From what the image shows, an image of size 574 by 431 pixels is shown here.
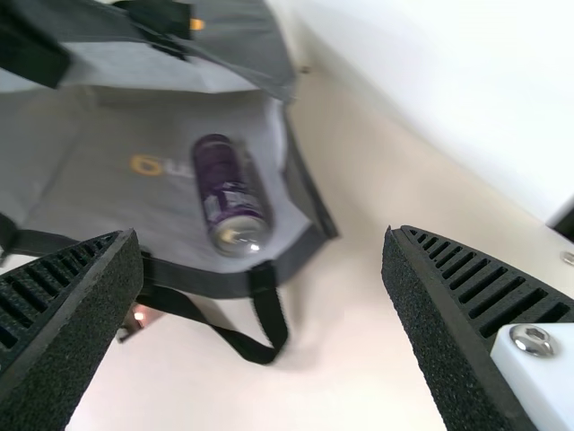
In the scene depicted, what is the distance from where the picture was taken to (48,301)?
0.08 metres

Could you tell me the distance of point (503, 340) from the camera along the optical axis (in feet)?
0.20

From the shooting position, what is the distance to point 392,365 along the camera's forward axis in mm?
323

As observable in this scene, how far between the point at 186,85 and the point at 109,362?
0.28 m

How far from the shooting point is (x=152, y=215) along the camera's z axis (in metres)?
0.38

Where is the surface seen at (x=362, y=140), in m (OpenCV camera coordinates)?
(0.101, -0.100, 0.473)

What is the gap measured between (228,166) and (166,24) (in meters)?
0.18

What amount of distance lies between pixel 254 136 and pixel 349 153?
0.432ft

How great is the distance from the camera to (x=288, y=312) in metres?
0.36

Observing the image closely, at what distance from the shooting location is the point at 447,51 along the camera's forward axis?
0.36 meters

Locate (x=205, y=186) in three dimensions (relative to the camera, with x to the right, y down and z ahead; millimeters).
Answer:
(-88, -31, 378)

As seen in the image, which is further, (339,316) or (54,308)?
(339,316)

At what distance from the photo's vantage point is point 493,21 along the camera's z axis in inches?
12.03

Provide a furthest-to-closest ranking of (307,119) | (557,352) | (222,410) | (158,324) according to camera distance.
1. (307,119)
2. (158,324)
3. (222,410)
4. (557,352)

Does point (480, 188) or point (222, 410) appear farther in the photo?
point (480, 188)

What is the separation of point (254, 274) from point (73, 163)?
0.23m

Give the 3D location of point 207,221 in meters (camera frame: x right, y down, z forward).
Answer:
(-0.080, 0.006, 0.352)

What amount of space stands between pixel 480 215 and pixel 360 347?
204 millimetres

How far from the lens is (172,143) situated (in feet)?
1.56

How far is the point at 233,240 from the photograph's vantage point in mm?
355

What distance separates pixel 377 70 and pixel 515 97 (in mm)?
185

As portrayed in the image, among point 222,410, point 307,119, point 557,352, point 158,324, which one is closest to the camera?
point 557,352
